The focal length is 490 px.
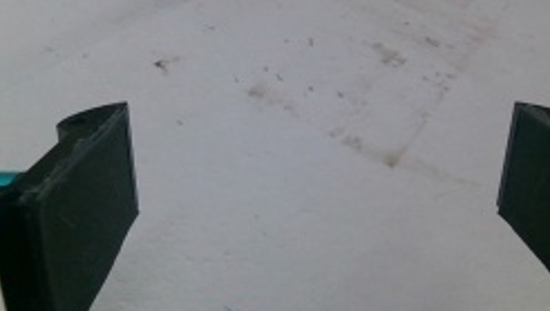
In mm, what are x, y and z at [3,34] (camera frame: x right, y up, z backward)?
(-144, 64, -252)

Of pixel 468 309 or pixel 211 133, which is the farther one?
pixel 211 133

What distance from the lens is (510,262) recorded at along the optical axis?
17.1 cm

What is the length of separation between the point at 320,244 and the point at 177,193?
0.185 feet

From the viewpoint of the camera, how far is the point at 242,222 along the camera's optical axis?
0.176m

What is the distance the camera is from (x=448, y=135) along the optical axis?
21.7 cm

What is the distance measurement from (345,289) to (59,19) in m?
0.215

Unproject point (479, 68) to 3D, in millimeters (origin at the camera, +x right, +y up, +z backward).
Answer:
(110, 47, -257)

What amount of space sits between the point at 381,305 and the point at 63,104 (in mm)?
157

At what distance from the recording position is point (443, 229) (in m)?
0.180

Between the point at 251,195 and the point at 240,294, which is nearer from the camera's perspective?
the point at 240,294

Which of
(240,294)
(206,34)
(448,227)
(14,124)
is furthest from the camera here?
(206,34)

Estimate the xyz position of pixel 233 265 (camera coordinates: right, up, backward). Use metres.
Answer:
(-0.014, -0.036, -0.164)

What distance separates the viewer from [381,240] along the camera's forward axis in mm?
174

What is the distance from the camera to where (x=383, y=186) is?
0.633 ft

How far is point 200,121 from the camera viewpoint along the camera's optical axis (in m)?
0.213

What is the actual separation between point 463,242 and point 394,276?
3.2 centimetres

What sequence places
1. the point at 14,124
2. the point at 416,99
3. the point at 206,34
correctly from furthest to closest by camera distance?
the point at 206,34
the point at 416,99
the point at 14,124

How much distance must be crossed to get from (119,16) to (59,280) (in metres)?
0.229

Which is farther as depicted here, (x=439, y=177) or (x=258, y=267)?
(x=439, y=177)

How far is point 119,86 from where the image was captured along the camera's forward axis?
22.7 cm

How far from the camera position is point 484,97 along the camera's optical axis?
239 mm
